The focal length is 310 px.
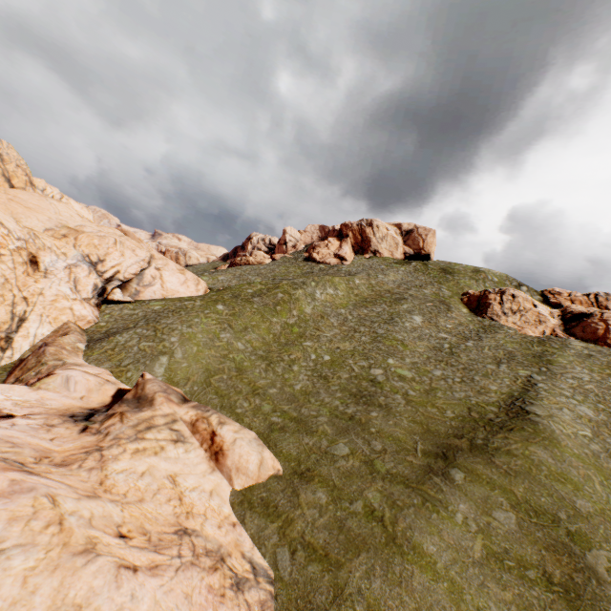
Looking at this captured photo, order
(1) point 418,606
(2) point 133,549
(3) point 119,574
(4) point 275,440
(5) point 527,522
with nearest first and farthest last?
1. (3) point 119,574
2. (2) point 133,549
3. (1) point 418,606
4. (5) point 527,522
5. (4) point 275,440

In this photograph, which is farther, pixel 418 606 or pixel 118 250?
pixel 118 250

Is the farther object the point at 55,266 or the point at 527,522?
the point at 55,266

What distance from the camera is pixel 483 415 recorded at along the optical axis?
23297mm

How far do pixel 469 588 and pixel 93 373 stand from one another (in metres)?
24.3

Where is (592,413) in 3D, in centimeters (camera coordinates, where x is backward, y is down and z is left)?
(-2403, 852, -2257)

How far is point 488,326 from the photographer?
46.1 m

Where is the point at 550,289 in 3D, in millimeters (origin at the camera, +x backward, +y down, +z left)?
(-66812, -3445, -53554)

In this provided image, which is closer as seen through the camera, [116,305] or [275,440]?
[275,440]

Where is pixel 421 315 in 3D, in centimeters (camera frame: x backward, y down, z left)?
(-4709, 155, -1788)

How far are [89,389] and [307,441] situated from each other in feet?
49.1

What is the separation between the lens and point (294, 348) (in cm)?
3475

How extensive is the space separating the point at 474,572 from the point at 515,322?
44.8 m

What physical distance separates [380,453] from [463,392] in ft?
42.0

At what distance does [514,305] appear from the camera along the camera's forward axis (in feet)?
165

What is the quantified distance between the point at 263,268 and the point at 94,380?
55611mm

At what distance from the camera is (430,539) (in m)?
13.1

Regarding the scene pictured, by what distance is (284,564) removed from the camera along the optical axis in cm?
1181

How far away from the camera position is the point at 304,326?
39.9m

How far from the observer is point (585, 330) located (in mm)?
42594

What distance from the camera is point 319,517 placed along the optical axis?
549 inches

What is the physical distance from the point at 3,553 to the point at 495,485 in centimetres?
1957

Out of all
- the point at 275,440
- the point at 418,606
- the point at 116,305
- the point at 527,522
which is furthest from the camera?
the point at 116,305
